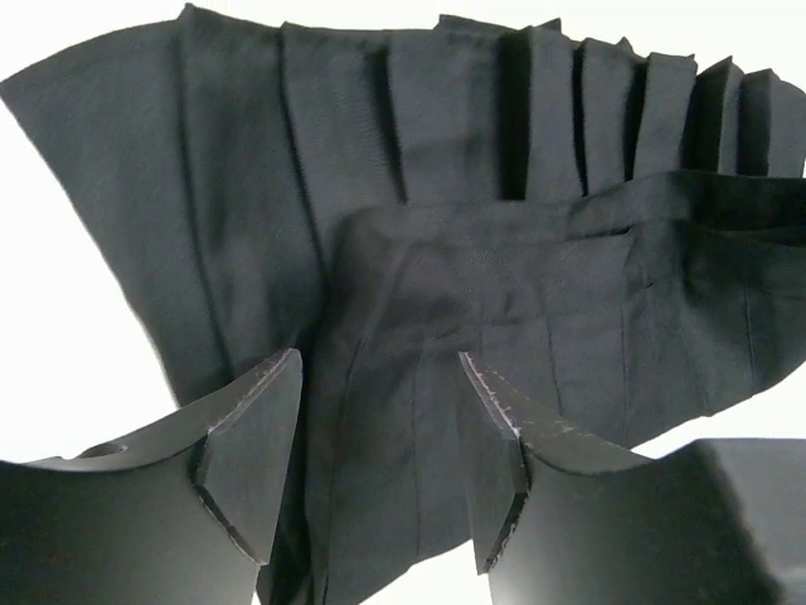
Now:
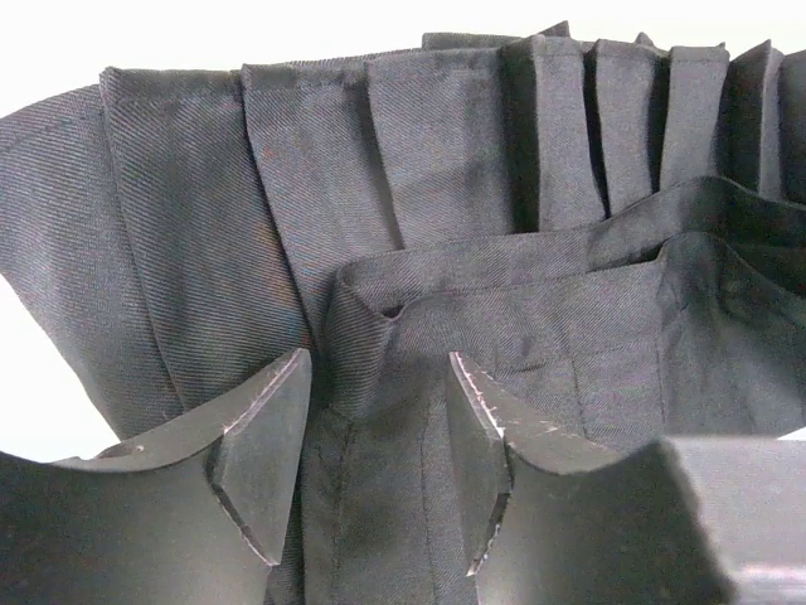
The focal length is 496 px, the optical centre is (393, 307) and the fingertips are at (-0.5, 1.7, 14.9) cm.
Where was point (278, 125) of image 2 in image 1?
[309, 79]
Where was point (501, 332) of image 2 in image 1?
[488, 288]
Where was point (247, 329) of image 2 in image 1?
[270, 255]
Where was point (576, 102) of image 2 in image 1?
[564, 92]
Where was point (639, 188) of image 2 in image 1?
[613, 174]
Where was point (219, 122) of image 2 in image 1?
[262, 69]
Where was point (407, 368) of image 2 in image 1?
[406, 304]
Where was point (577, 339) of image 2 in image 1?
[552, 300]
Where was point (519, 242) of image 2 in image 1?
[508, 209]
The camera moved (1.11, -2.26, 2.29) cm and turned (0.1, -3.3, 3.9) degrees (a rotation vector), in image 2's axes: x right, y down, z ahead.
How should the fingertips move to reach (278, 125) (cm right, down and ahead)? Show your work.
In image 1: (309, 79)
Lens distortion: small
Corrected for the turn = (309, 79) rotated by (-0.1, 3.3, -3.9) degrees = (323, 87)
Disparity in x = 323 - 278 = 45 px
Pixels from centre = 323 - 393 = -70 px
Depth = (focal length × move right - pixels from centre × move ahead) / disparity = (496 × 1.11 - (-70) × 2.29) / 45 = (550.56 - (-160.3)) / 45 = 710.86 / 45 = 15.8 cm
Right of the camera = (x - centre x) × depth / focal length = (278 - 393) × 15.8 / 496 = -3.7 cm
Down from the camera = (y - centre y) × depth / focal length = (125 - 307) × 15.8 / 496 = -5.8 cm
From the fingertips = (right, down, depth) - fingertips = (-3.7, -5.8, 15.8) - (-0.5, 1.7, 14.9) = (-3.2, -7.5, 0.9) cm
Between the fingers? no
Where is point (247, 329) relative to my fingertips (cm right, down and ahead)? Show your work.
In image 1: (270, 255)
Lens distortion: small
Corrected for the turn = (270, 255) rotated by (-0.1, 3.3, -3.9) degrees = (297, 264)
Disparity in y = 264 - 329 = -65 px
Pixels from centre = 264 - 307 = -43 px
Depth = (focal length × move down - pixels from centre × move ahead) / disparity = (496 × (-2.26) - (-43) × 2.29) / (-65) = (-1120.96 - (-98.47)) / (-65) = -1022.49 / (-65) = 15.7 cm
Right of the camera = (x - centre x) × depth / focal length = (247 - 393) × 15.7 / 496 = -4.6 cm
Down from the camera = (y - centre y) × depth / focal length = (329 - 307) × 15.7 / 496 = 0.7 cm
From the fingertips = (right, down, depth) - fingertips = (-4.6, 0.7, 15.7) - (-0.5, 1.7, 14.9) = (-4.1, -1.0, 0.8) cm
Between the fingers? maybe
